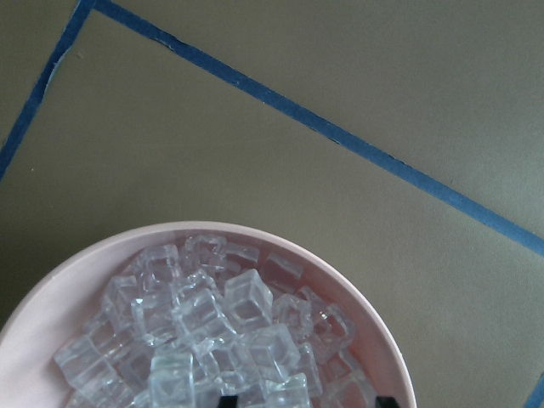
The point at (48,125) lies at roughly 26.8 centimetres from the camera.
As the crow flies, the point at (81,74) to the point at (501,372) is 35.7 centimetres.
The point at (301,104) is at a depth of 26.6 centimetres.
From the lens, the point at (294,229) is about 27.1 centimetres away.
Relative to the camera, the point at (501,372) sits at a depth of 27.6 centimetres.
